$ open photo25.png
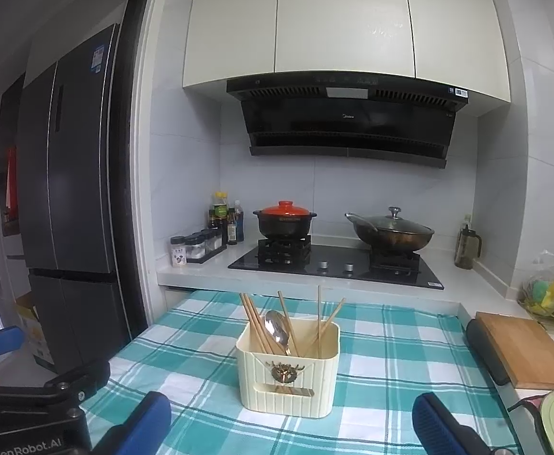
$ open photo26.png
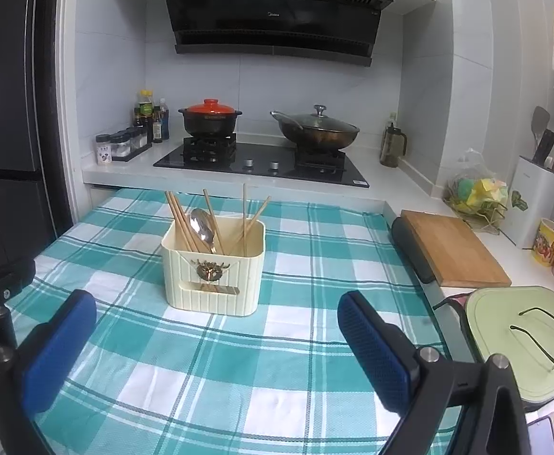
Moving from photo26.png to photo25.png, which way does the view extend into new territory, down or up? up
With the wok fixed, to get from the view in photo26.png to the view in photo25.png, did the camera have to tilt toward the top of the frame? yes
